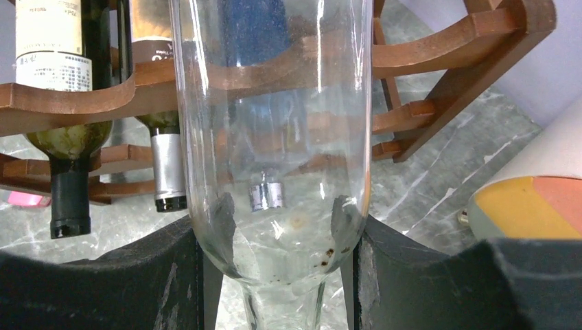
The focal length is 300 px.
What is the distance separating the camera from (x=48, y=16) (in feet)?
0.863

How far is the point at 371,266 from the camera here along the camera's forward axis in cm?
8.0

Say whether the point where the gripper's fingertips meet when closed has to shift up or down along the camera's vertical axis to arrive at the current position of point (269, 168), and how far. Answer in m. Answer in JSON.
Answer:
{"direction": "up", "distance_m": 0.017}

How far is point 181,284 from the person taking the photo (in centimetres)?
8.2

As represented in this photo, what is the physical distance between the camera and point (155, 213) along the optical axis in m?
0.409

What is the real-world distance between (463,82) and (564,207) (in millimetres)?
115

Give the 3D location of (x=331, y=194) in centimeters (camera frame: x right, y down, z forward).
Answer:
(0.9, 0.8, 7.9)

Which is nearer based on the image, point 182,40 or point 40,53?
point 182,40

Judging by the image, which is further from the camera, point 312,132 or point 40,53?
point 40,53

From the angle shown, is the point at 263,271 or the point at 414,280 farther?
the point at 263,271

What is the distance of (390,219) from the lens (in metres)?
0.392

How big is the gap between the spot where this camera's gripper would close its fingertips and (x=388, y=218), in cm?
28.0

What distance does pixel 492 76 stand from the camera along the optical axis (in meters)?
0.198

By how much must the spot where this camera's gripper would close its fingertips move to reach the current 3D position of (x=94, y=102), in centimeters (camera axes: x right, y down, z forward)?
(-12.1, -5.7, 3.7)

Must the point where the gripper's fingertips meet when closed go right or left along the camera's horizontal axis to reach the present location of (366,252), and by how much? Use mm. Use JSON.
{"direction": "right", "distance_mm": 26}

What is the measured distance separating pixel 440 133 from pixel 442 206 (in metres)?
0.104

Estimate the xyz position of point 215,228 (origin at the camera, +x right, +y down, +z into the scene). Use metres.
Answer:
(-0.022, 0.018, 0.082)

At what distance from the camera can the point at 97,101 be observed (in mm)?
186

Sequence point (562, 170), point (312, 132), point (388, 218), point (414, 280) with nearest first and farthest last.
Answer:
1. point (414, 280)
2. point (312, 132)
3. point (562, 170)
4. point (388, 218)

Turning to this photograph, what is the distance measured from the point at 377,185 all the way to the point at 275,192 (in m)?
0.349

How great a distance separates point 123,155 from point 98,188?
0.151 meters

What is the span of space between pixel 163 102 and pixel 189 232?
0.119m

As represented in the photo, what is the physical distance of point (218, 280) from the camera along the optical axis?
120 millimetres

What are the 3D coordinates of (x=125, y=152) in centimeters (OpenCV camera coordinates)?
(-15.6, -1.0, 27.1)

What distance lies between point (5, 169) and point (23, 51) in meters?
0.108

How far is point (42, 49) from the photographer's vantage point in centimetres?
25.6

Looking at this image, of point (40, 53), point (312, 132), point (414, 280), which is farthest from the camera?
point (40, 53)
